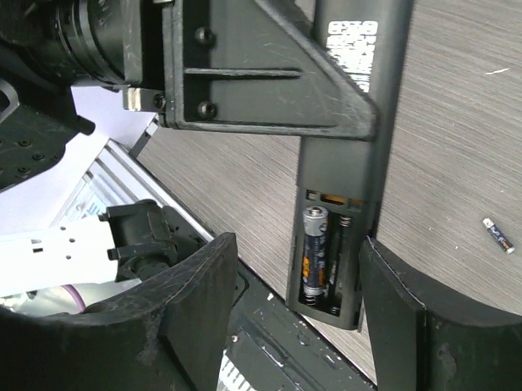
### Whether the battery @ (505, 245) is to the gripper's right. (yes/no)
yes

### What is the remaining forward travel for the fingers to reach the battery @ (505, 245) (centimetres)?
I'd say 12.4 centimetres.

